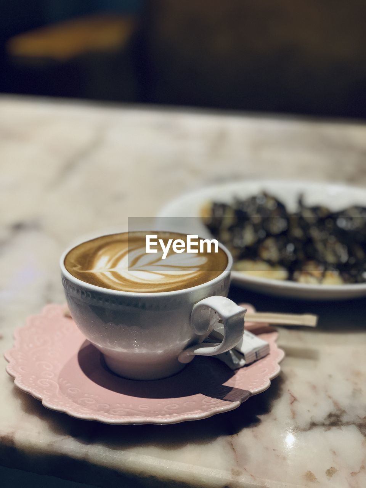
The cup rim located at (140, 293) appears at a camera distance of 419 mm.
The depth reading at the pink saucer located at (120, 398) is 427 mm.
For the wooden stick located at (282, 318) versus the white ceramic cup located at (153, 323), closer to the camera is the white ceramic cup.
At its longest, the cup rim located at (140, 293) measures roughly 88 mm.
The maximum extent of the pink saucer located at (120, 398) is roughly 142 mm.
